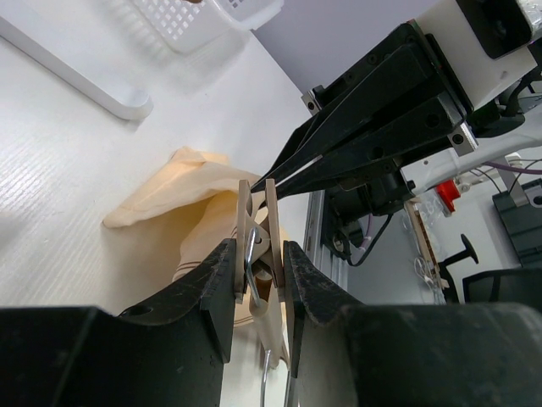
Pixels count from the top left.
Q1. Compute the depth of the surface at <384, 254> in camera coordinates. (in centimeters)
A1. 73.7 cm

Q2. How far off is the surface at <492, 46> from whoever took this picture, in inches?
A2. 6.2 in

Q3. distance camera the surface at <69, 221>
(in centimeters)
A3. 25.9 cm

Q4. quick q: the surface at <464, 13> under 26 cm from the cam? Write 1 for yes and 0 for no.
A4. 1

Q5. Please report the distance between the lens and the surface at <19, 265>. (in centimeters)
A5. 22.2 cm

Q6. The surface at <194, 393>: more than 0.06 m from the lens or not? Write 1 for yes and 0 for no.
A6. 1

